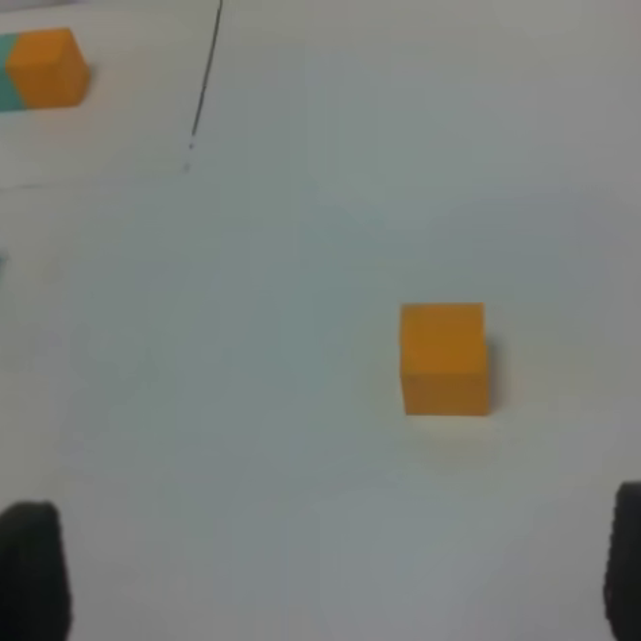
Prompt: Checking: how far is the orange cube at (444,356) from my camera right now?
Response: Close to 37.7 cm.

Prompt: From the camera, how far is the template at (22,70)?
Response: I'd estimate 58.7 cm.

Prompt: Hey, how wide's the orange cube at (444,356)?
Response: Best guess: 3.9 cm.

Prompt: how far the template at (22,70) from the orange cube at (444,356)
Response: That's roughly 38.9 cm.

